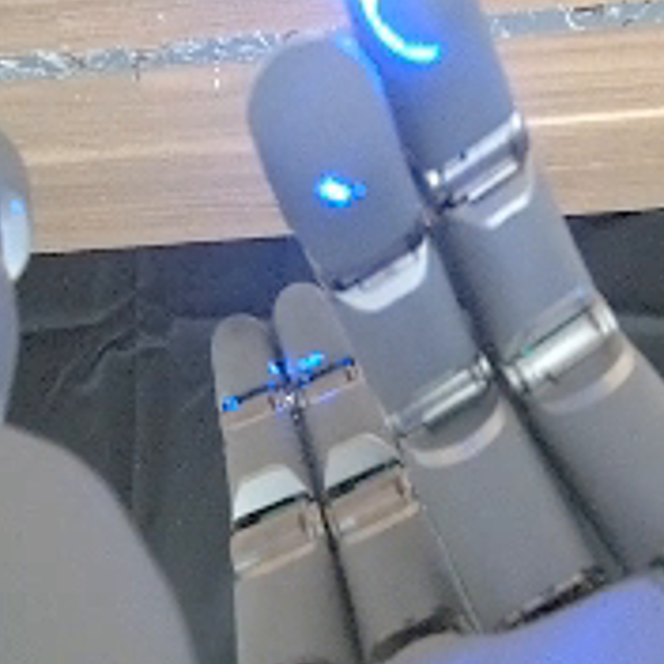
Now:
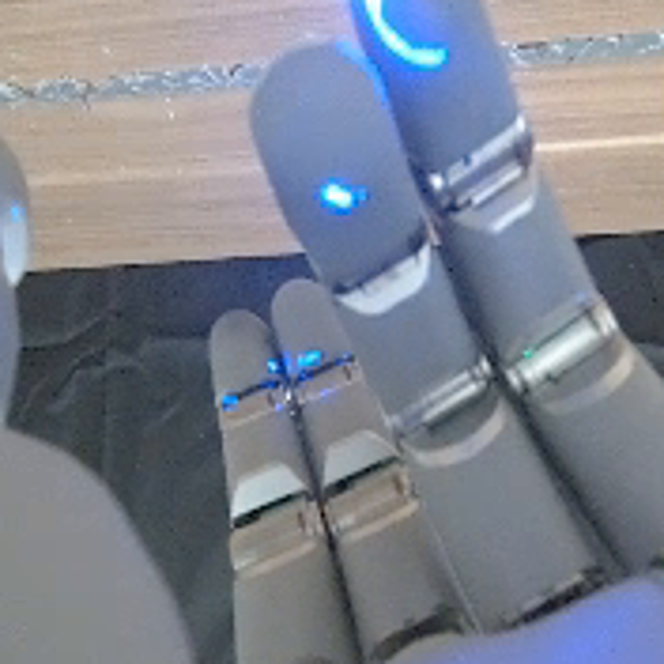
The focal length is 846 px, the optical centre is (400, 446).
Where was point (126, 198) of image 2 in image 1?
[163, 174]
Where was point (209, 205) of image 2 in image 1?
[244, 182]
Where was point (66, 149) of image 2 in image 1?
[107, 122]
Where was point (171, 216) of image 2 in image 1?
[206, 194]
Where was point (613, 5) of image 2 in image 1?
out of view
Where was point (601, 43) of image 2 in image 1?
[659, 6]
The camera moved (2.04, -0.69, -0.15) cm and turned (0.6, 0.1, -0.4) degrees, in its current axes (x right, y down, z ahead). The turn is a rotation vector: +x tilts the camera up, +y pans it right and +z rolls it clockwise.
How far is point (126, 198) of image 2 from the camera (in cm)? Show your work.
In image 1: (163, 174)
Lens distortion: small, but non-square pixels can throw off triangulation
Depth ≈ 44.6 cm
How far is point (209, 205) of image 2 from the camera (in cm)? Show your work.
In image 1: (244, 182)
Lens distortion: small, but non-square pixels can throw off triangulation
Depth ≈ 46.5 cm
